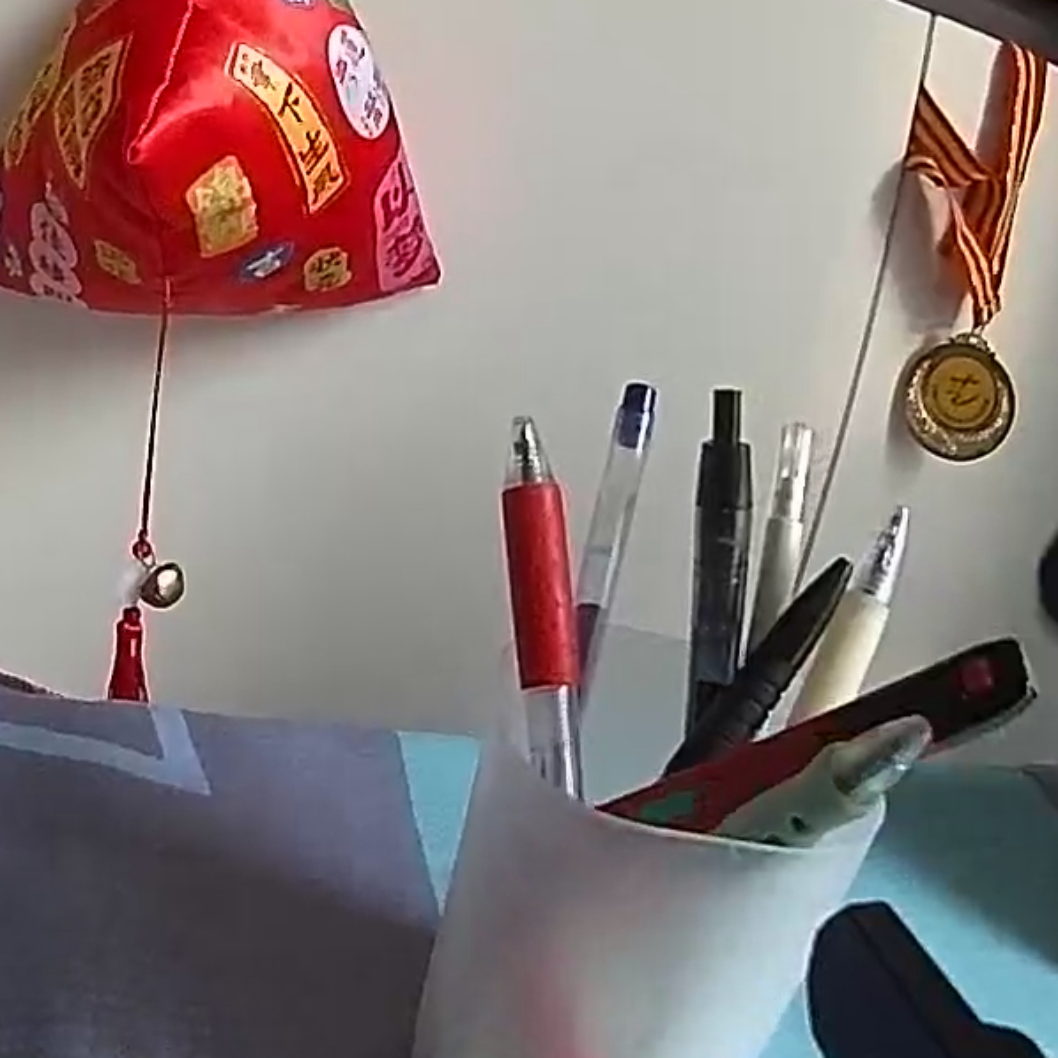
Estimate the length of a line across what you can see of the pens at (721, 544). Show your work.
True size ≈ 5.8 cm
Endpoints: (714, 700), (728, 389)
Size in the image = sqrt((728 - 714)^2 + (700 - 389)^2) = 311 px
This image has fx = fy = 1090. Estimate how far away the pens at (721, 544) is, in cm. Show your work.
Depth = focal length * true size / size in the image = 1090 * 5.8 / 311 = 20.3 cm
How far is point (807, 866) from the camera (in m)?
0.150
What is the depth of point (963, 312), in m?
0.506
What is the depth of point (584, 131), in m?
0.459
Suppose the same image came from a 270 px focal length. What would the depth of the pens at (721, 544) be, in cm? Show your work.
Depth = focal length * true size / size in the image = 270 * 5.8 / 311 = 5.0 cm
